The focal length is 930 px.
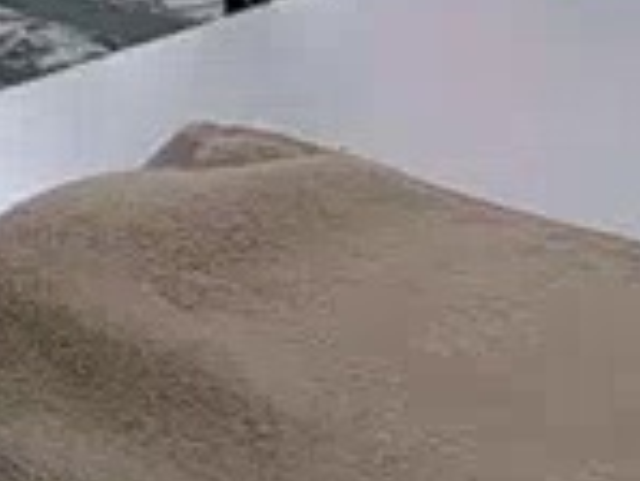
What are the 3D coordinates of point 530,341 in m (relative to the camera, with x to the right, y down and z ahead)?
(0.050, 0.024, 0.235)

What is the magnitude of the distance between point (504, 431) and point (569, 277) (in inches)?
2.63

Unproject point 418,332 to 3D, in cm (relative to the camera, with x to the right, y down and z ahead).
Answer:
(2.3, 2.2, 23.6)

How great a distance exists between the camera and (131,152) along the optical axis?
357 millimetres

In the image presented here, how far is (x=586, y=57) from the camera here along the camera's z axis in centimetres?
43.4

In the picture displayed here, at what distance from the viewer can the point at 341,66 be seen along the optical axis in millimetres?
438

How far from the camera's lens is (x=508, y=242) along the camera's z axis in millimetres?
275

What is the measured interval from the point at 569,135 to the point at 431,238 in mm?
112

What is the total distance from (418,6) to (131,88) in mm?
184

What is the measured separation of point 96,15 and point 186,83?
139.35 inches

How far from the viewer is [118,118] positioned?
392 mm

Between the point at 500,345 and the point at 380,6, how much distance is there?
1.096 feet

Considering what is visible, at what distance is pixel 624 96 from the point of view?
390 millimetres

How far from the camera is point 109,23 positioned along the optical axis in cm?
360.2

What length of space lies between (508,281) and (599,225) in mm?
54

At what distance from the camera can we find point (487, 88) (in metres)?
0.407

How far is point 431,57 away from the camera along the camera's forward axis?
1.459ft

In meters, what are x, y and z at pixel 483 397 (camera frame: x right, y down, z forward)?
(0.036, 0.035, 0.217)
